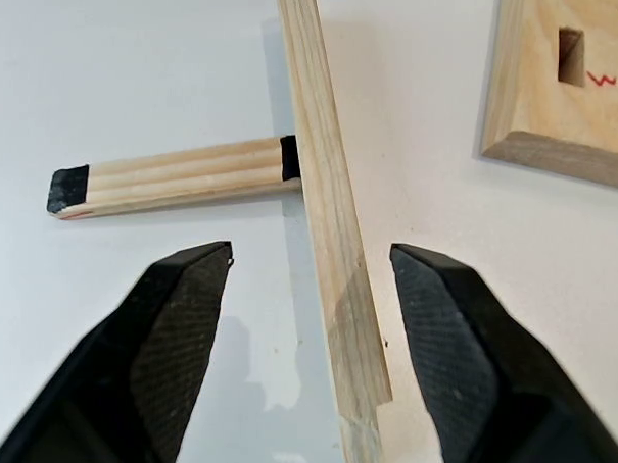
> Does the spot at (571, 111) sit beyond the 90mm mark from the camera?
Yes.
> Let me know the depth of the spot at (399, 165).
164mm.
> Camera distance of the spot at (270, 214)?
158mm.
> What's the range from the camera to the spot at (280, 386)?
134mm.
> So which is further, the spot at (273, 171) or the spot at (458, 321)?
The spot at (273, 171).
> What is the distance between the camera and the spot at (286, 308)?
144mm.
